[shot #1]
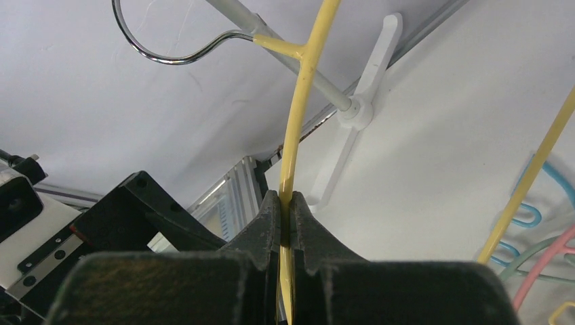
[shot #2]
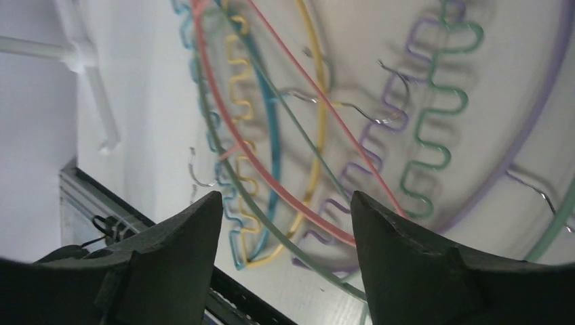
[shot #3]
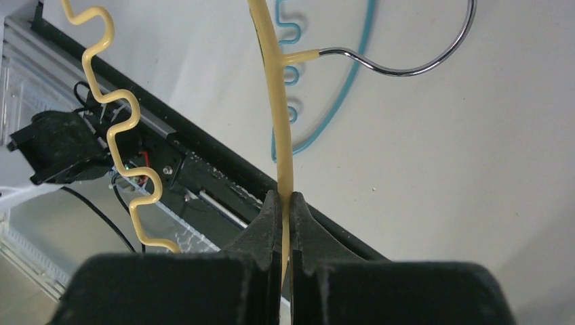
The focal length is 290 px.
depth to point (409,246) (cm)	37.1
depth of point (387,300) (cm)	3.1
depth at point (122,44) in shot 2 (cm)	47.6
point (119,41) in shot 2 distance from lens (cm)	47.7
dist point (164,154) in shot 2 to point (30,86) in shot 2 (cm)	36.2
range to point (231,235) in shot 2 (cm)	41.2
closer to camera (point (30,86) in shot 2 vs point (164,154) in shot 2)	point (164,154) in shot 2
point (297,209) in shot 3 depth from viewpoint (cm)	11.3
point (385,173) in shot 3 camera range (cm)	35.4
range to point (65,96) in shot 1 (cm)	48.0
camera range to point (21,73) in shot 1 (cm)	43.6
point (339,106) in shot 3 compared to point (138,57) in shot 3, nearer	point (339,106) in shot 3
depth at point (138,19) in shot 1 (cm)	41.9
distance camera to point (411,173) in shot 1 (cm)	42.2
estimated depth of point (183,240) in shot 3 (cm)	49.9
